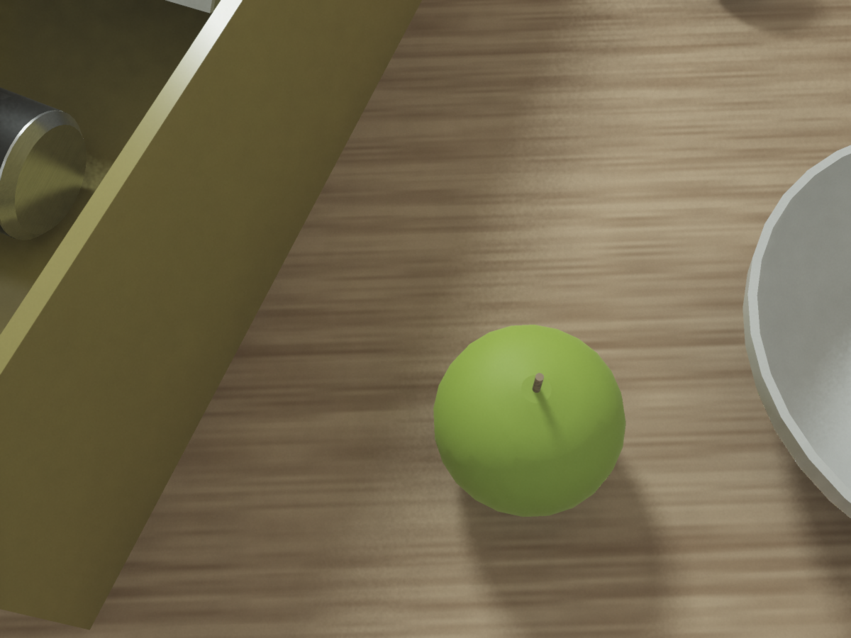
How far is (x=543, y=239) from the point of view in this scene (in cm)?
34.4

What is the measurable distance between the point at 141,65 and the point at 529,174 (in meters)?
0.185

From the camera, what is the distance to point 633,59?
1.259ft

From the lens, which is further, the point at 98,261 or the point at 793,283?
the point at 793,283

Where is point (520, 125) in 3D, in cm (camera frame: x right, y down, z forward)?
(4.2, -8.5, 36.9)

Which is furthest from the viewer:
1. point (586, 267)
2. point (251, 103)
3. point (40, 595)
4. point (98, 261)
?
point (586, 267)

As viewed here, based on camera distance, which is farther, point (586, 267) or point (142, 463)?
point (586, 267)

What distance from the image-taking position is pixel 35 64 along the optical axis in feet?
1.270

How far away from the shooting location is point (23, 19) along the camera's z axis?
39.9 centimetres

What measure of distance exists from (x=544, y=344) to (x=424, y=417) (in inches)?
2.67

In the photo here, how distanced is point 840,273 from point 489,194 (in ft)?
0.463

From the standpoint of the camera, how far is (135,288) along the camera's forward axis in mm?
239

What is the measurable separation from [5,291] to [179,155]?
144 mm

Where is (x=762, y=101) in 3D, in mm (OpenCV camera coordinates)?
(149, -96, 372)

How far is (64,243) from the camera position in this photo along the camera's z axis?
0.209 m

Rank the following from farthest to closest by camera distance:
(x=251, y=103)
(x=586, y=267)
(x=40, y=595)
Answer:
(x=586, y=267) > (x=251, y=103) > (x=40, y=595)

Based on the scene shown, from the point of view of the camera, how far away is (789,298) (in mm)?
314

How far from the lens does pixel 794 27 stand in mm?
390

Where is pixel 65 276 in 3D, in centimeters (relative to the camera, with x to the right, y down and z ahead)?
(-8.8, -1.0, 20.6)

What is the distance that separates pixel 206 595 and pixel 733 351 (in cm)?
21.3

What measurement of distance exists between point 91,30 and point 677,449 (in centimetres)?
32.2

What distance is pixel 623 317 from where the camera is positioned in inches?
12.94

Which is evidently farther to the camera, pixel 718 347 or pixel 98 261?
pixel 718 347
